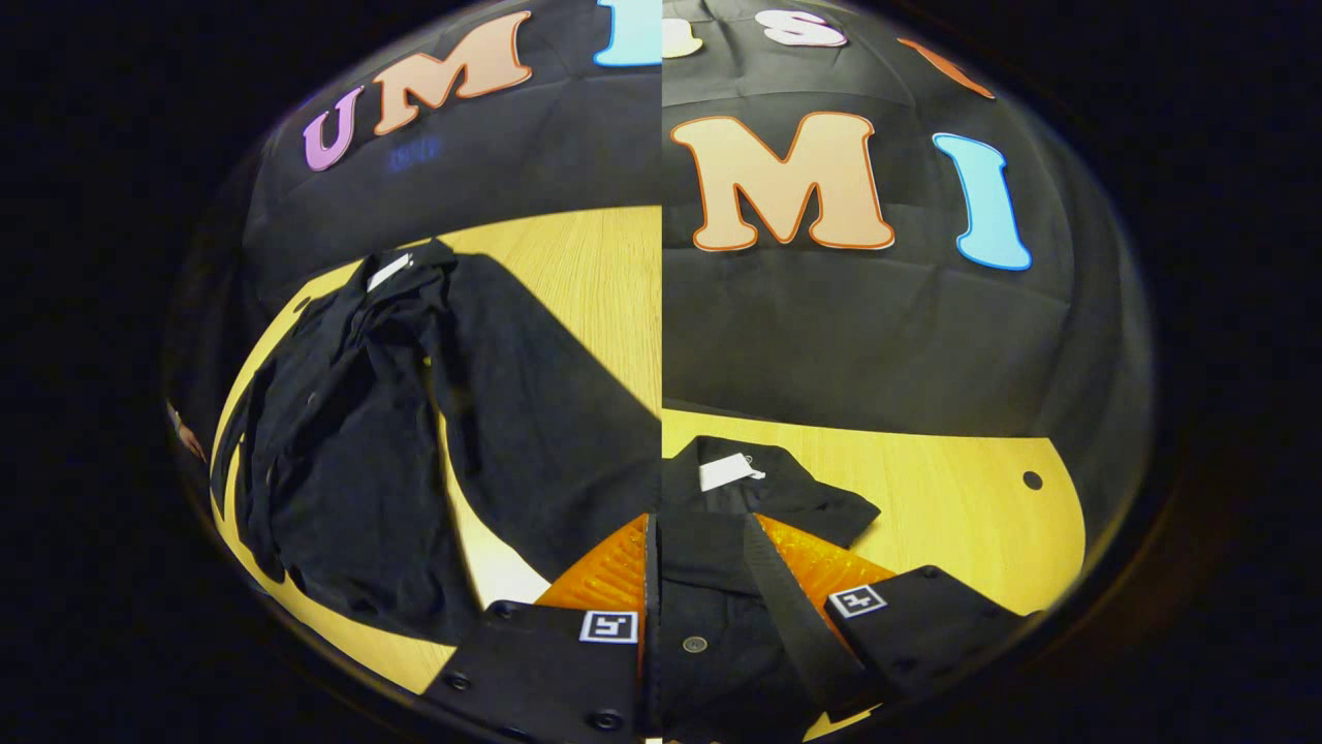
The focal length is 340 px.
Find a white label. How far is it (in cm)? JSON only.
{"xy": [726, 471], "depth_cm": 46.6}
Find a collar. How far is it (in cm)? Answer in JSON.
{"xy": [795, 501], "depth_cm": 38.5}
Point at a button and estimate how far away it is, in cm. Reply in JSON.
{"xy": [694, 644], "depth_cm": 22.6}
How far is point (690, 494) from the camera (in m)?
0.447
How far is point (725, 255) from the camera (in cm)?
52.5
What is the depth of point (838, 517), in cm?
33.2
